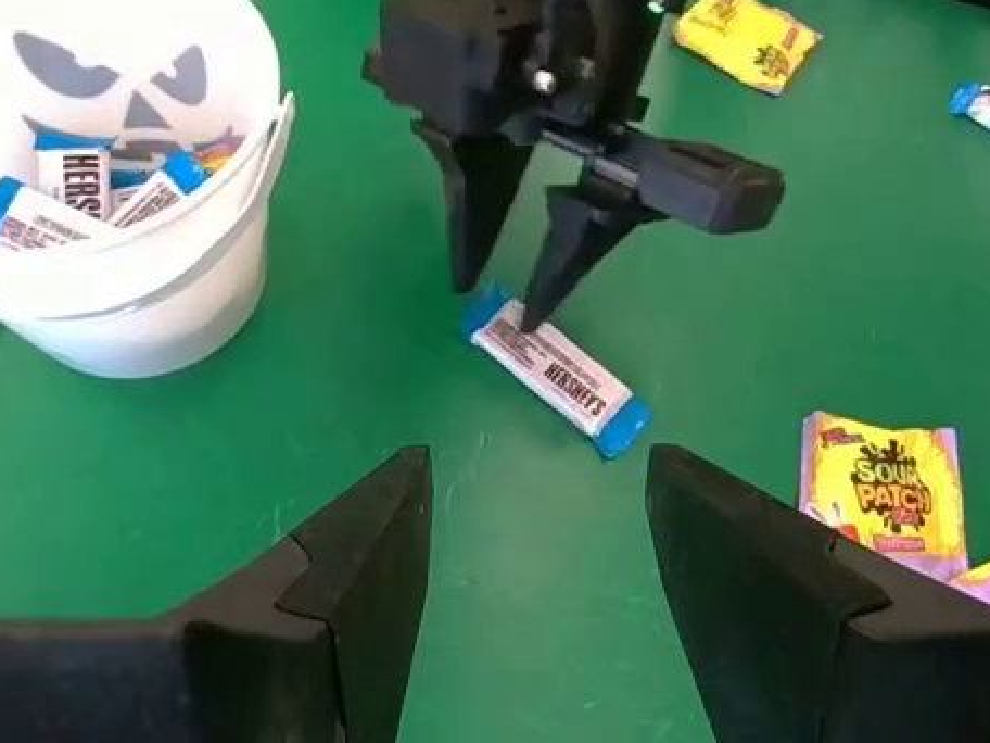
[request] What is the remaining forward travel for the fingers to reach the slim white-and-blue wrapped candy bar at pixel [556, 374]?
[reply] Close to 20.0 centimeters.
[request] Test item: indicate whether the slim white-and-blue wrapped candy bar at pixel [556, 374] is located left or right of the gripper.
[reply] My answer: right.
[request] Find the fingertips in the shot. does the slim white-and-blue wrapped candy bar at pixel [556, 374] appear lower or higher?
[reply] The slim white-and-blue wrapped candy bar at pixel [556, 374] is higher in the shot.
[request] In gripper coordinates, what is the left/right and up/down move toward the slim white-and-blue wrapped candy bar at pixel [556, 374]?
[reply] Move the gripper 2.2 centimeters to the right and 6.1 centimeters down.
